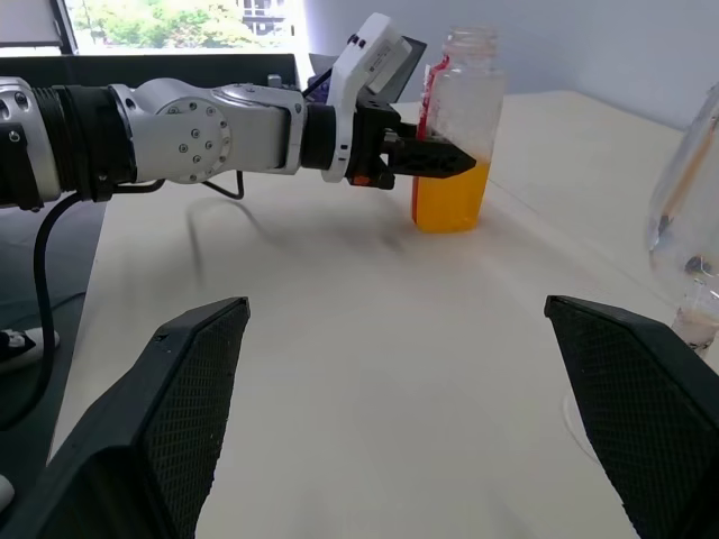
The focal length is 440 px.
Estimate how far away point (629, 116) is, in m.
0.706
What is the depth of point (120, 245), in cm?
35.8
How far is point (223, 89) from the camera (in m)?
0.300
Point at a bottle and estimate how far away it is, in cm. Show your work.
Position in the image: (463, 94)
Opposite edges: (440, 232), (474, 28)
Size in the image = sqrt((474 - 440)^2 + (232 - 28)^2) = 207 px
Physical size ≈ 15.7 cm
Distance from the camera = focal length * physical size / size in the image = 440 * 15.7 / 207 = 33.4 cm
